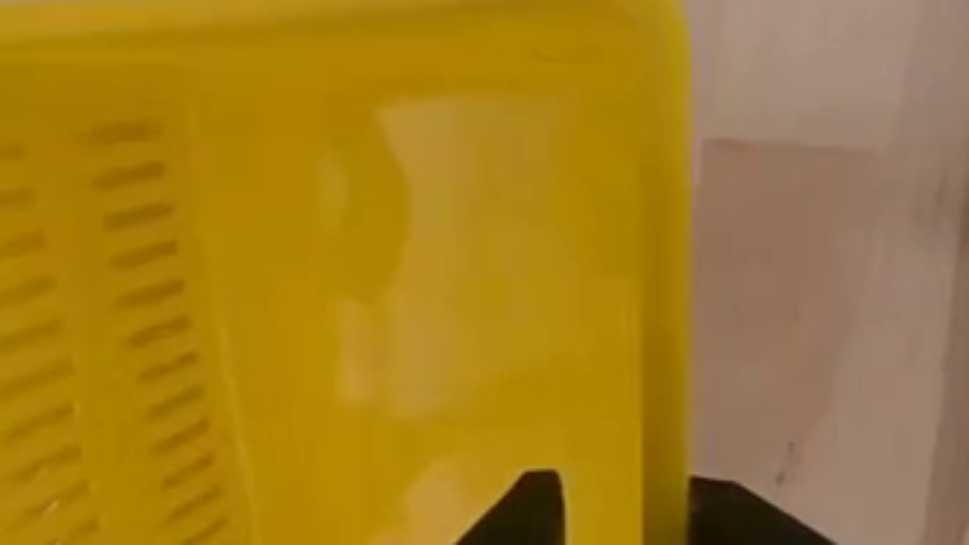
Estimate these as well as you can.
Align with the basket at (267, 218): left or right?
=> left
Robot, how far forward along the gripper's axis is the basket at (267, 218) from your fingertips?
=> around 8.4 cm
